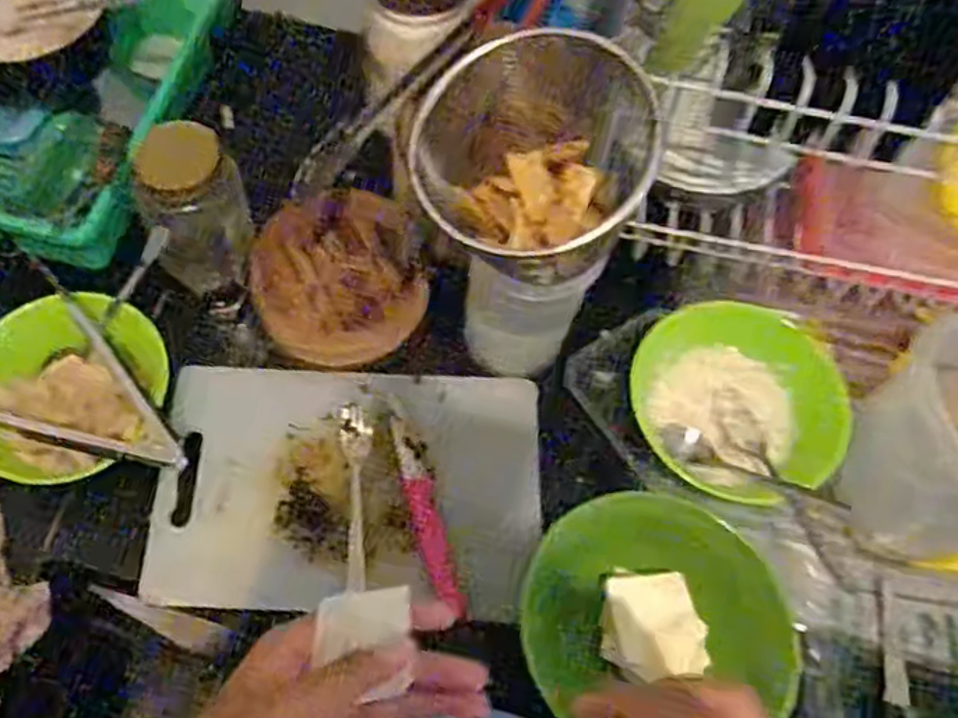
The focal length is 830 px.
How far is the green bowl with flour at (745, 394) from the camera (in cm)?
61.2
